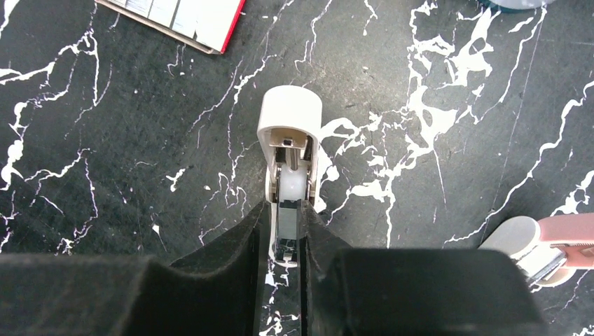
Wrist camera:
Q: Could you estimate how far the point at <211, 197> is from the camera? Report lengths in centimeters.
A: 18 centimeters
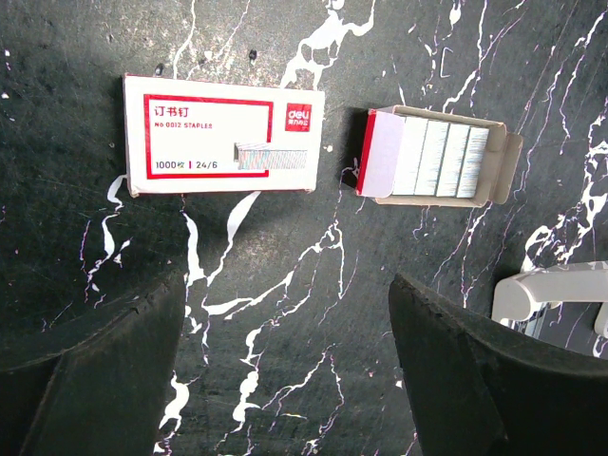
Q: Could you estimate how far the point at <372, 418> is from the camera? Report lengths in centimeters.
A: 24 centimeters
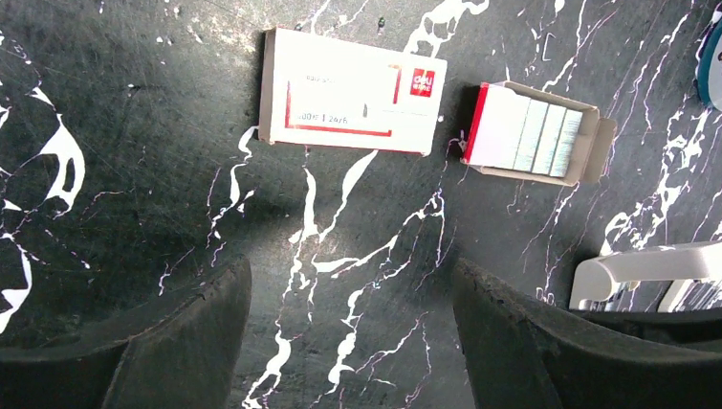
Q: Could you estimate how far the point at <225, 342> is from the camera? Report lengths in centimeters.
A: 12 centimeters
